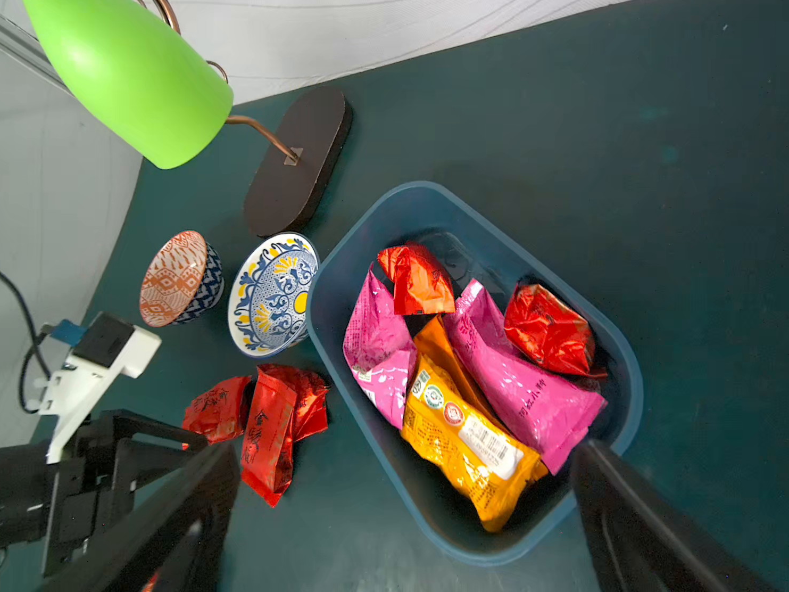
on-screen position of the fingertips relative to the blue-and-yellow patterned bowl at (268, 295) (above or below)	Below
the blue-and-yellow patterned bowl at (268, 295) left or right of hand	Left
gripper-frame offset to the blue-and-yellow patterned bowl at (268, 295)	13.9cm left, 12.2cm down, 29.2cm forward
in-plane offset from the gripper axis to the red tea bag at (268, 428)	11.5cm left, 19.2cm down
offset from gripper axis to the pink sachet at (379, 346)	0.9cm left, 9.7cm down
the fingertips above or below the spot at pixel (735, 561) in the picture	Above
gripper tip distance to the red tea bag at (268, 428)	28.7cm
